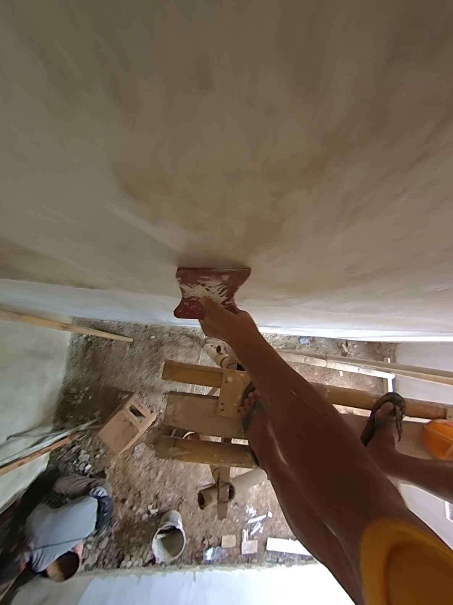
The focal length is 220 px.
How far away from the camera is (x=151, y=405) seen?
2.42 m

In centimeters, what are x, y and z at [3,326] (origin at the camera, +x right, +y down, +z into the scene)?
(-156.6, 16.8, 156.9)

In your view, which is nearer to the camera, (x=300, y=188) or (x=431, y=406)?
(x=300, y=188)

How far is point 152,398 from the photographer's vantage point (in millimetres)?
2469

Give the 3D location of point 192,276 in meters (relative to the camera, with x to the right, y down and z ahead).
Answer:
(-0.076, -0.058, 0.500)

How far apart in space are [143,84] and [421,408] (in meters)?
1.23

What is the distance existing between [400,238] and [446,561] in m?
0.34

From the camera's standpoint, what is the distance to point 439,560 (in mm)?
148

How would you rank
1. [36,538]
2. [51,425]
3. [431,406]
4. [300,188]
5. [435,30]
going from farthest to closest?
1. [51,425]
2. [36,538]
3. [431,406]
4. [300,188]
5. [435,30]

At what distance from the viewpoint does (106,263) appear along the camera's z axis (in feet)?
1.77

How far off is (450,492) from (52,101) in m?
0.96

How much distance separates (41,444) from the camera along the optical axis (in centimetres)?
177.1

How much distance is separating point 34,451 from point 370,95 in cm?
258.2

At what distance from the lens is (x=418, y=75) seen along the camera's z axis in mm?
136

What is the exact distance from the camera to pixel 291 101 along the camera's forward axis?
0.16 meters

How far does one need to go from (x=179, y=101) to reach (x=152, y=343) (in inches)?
102.42

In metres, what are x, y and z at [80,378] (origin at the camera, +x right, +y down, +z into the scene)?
(-1.528, 0.795, 2.329)

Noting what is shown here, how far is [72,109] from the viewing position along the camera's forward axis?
17.4cm

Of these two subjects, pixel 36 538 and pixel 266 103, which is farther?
pixel 36 538

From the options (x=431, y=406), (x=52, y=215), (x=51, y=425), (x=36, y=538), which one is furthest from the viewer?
(x=51, y=425)

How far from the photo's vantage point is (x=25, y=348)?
5.864 ft

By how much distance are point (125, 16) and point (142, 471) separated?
116.89 inches

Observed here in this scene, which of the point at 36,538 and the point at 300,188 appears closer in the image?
the point at 300,188
